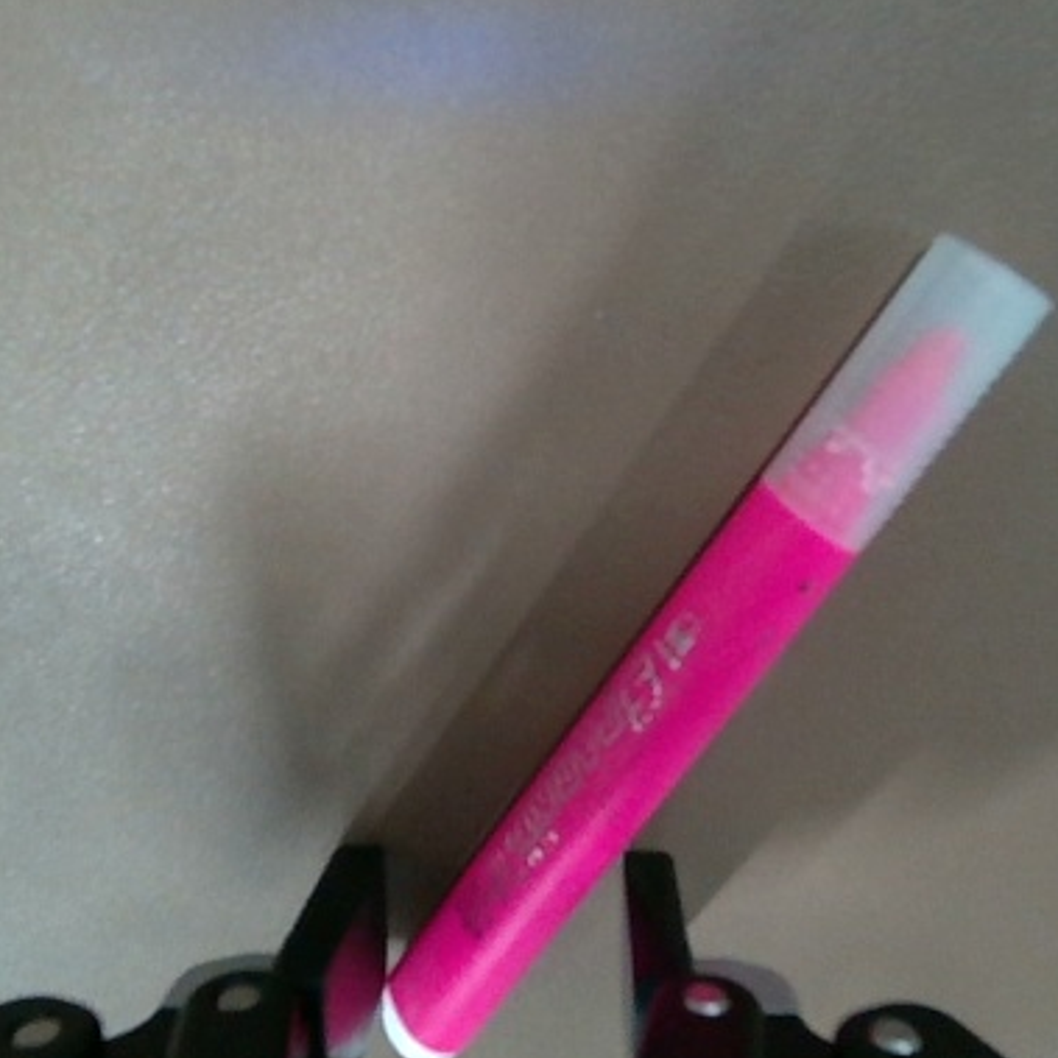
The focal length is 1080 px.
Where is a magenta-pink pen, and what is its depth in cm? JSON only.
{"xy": [961, 311], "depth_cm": 12.5}
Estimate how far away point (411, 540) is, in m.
0.137
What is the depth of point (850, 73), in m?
0.119
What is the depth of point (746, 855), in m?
0.158
